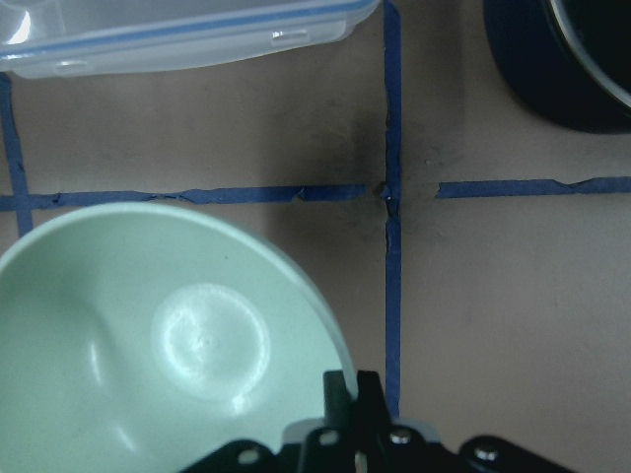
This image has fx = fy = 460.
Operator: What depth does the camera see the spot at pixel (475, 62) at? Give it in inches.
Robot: 10.8 inches, roughly.
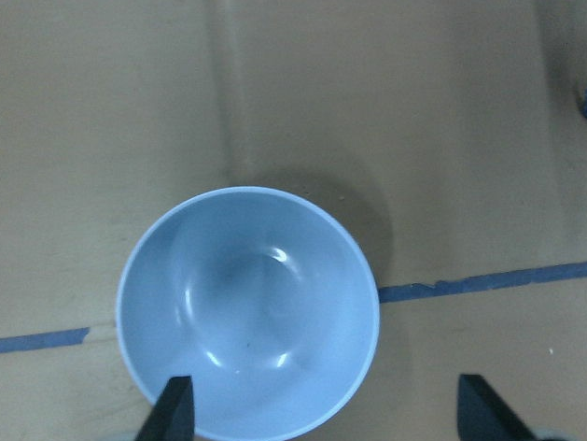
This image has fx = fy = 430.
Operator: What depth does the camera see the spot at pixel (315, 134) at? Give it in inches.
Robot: 10.6 inches, roughly.
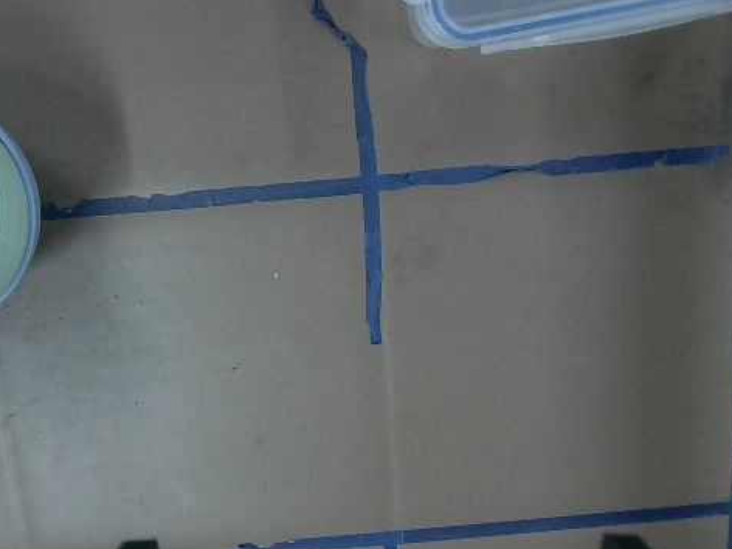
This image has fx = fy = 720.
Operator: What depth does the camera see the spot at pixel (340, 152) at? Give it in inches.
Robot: 17.0 inches, roughly.
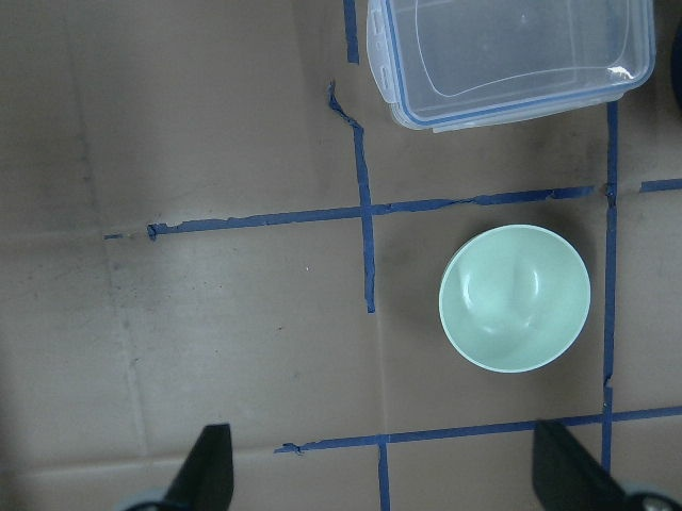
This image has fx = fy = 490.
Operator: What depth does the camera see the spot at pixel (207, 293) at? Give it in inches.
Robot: 18.9 inches, roughly.
